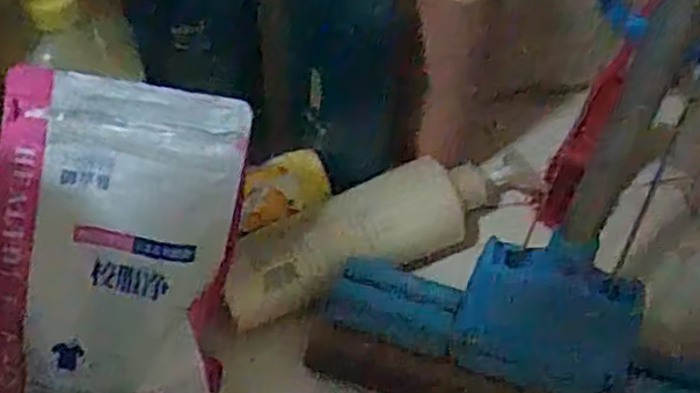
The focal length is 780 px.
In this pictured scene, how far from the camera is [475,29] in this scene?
1.845 feet

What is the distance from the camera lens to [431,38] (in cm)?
56.8

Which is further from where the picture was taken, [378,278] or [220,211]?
[378,278]

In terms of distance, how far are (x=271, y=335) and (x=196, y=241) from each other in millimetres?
100

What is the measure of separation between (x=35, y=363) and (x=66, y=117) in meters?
0.162

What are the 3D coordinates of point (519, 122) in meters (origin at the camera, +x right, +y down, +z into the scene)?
(0.147, -0.064, 0.670)

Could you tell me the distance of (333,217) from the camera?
0.574 metres

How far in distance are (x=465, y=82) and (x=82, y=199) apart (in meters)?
0.309

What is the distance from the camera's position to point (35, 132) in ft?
1.558

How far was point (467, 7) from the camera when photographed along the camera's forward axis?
0.536 meters

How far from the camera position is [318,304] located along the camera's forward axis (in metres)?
0.535

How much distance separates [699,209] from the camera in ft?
1.974

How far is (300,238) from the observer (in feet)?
1.862

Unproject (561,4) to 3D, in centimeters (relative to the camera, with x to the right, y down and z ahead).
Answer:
(15.1, -13.7, 55.2)

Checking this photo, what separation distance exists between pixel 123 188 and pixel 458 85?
283mm

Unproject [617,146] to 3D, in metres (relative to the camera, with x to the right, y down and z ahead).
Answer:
(0.202, -0.038, 0.586)

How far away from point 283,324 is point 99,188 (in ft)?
0.505

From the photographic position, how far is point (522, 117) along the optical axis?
66.7 centimetres

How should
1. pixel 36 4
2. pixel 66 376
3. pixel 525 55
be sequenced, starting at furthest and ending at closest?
pixel 525 55 → pixel 66 376 → pixel 36 4

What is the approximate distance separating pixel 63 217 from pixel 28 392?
12.2 cm

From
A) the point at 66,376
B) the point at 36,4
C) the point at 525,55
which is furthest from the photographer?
the point at 525,55

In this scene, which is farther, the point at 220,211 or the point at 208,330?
the point at 208,330

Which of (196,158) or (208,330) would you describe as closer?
(196,158)
